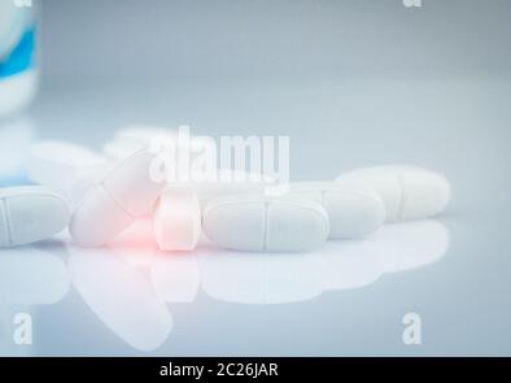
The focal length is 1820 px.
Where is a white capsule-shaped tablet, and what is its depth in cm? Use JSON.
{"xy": [265, 223], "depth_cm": 25.2}
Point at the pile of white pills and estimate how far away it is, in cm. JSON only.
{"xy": [184, 205], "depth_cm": 25.5}
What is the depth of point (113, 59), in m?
0.305
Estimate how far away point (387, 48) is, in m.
0.296
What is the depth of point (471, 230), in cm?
26.5
